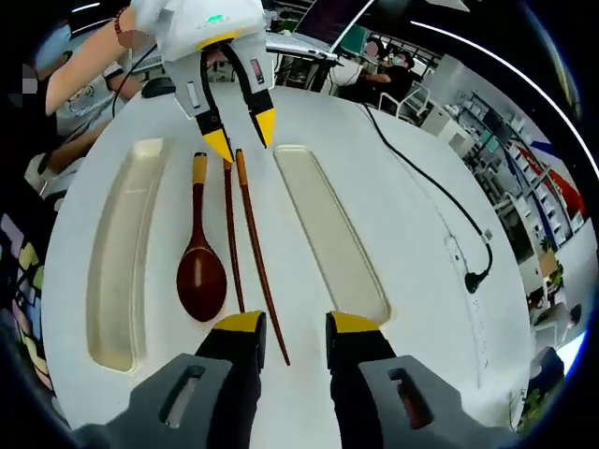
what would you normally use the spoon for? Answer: it's normally used for eating or stirring food.
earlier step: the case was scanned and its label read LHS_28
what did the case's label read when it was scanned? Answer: the label read LHS_28.
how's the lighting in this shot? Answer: bright indoor lighting
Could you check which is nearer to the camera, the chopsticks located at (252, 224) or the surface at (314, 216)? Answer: The chopsticks located at (252, 224).
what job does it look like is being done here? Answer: it looks like grippers are being used to pick up the utensils, probably to pack them into a case.
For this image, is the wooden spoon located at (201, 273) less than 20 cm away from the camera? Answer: Yes.
